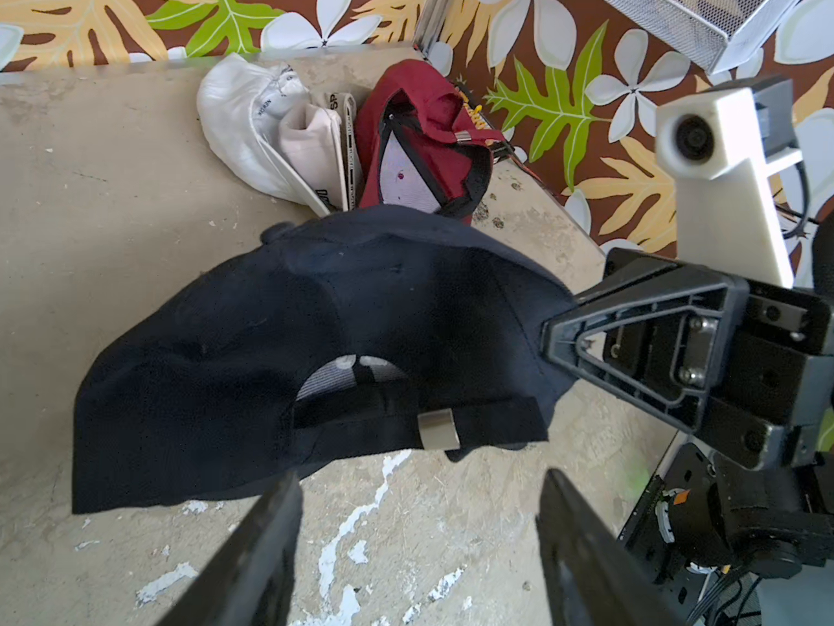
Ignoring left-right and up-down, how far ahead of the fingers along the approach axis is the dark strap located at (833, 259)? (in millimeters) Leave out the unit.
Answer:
125
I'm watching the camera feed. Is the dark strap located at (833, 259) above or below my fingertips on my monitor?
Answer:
above
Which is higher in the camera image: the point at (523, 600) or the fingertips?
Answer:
the fingertips
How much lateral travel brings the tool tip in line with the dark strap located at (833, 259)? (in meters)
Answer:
right 0.198
